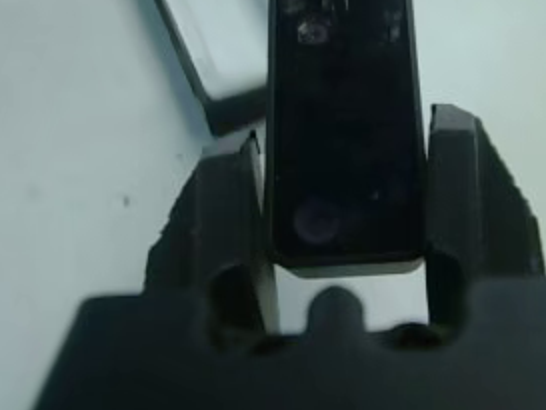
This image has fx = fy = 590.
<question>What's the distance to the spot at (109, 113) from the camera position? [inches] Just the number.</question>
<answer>8.3</answer>
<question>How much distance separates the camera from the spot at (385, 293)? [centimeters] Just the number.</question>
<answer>17.6</answer>
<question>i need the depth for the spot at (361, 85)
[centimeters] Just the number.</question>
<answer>11.1</answer>
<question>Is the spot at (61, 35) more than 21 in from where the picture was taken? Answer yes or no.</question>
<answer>No</answer>
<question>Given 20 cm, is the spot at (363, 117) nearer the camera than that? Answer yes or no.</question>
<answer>Yes</answer>
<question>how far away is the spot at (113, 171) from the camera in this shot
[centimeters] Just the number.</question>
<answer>20.3</answer>
